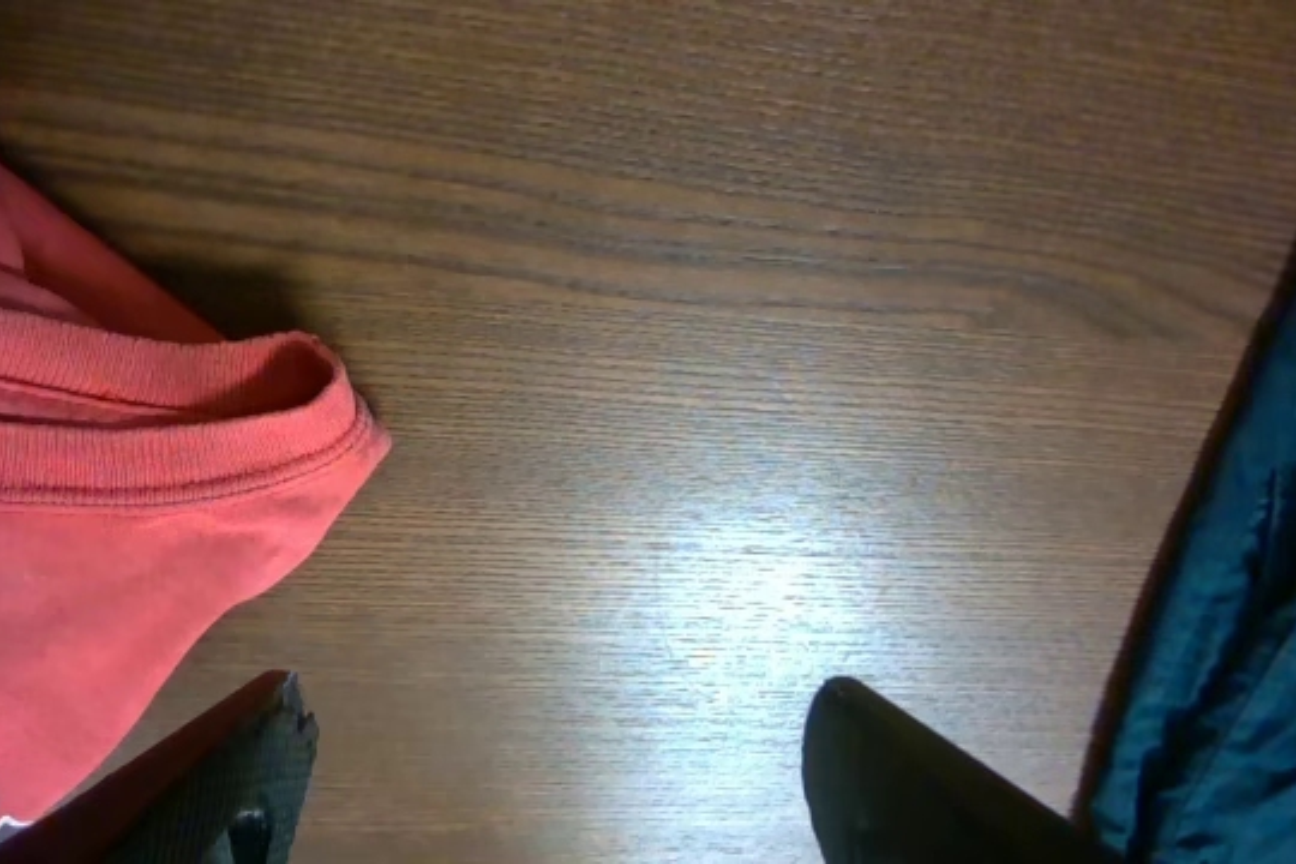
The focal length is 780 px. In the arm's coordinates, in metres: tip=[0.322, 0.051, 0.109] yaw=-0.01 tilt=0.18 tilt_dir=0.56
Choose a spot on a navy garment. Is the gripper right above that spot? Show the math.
Navy garment: pixel (1215, 781)
Going straight down, the gripper lands at: (490, 415)
Gap right in the image ≈ 0.248 m
Gap up in the image ≈ -0.138 m
Image right, in the arm's axes = (cos(yaw), sin(yaw)) = (cos(-0.01), sin(-0.01)) = (1.000, -0.010)
Image up, in the arm's axes = (-sin(yaw), cos(yaw)) = (0.010, 1.000)
Move = gap right * image right + gap up * image up = 0.248 * (1.000, -0.010) + (-0.138) * (0.010, 1.000) = (0.247, -0.140) m
Goal = tip + move = (0.322, 0.051) + (0.247, -0.140) = (0.569, -0.089) m
Length of the move = sqrt(0.247^2 + (-0.140)^2) = 0.284 m
Lined up (within 0.02 m)? 0.284 >= 0.02, so no
